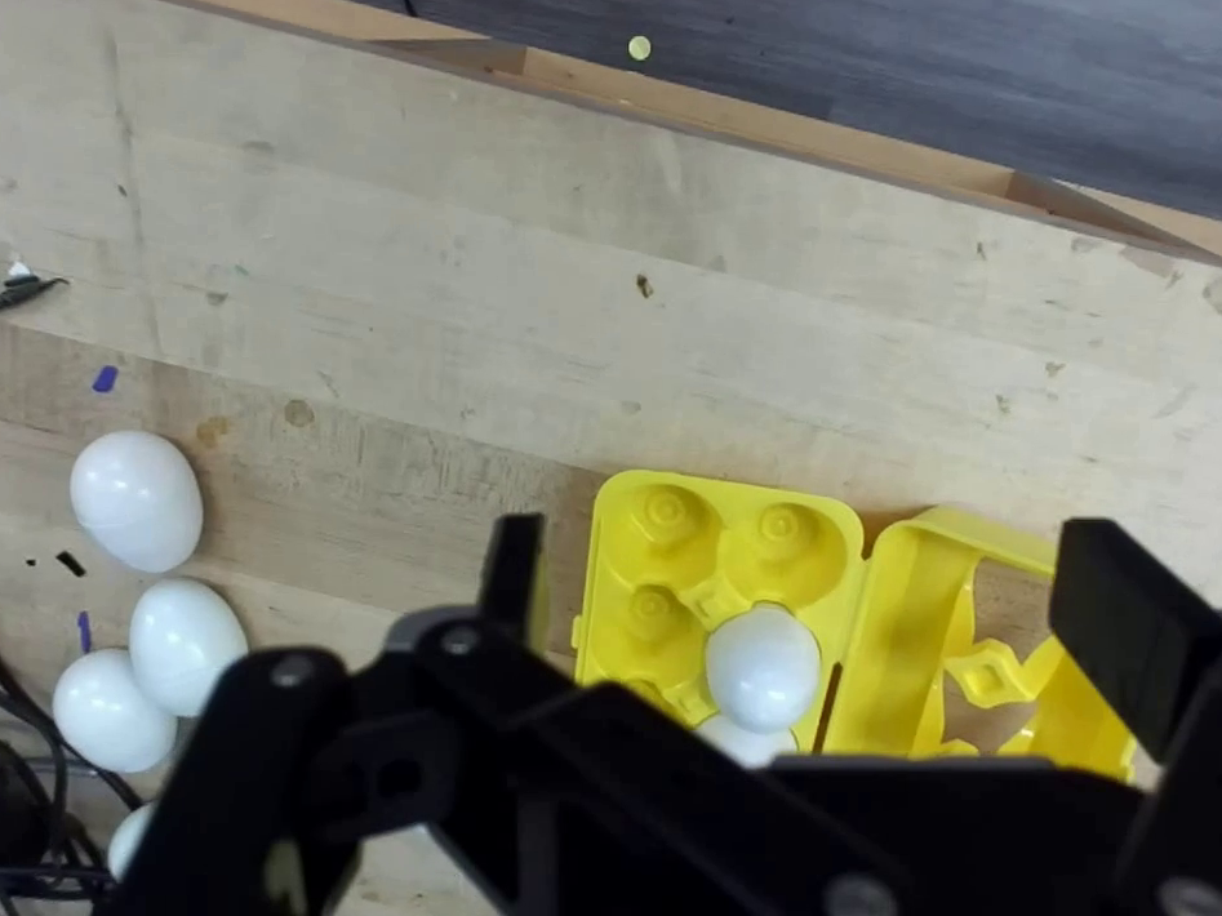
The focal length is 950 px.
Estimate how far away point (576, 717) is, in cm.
9.2
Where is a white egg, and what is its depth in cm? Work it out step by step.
Location: (136, 494)
Opposite edges: (87, 446), (192, 551)
Span in the image = √((192 - 87)² + (551 - 446)²) = 148 px
Real span ≈ 5.8 cm
Depth = focal length · real span / span in the image = 950 · 5.8 / 148 = 37.2 cm
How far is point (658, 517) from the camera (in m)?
0.38
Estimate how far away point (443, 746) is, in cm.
11.3
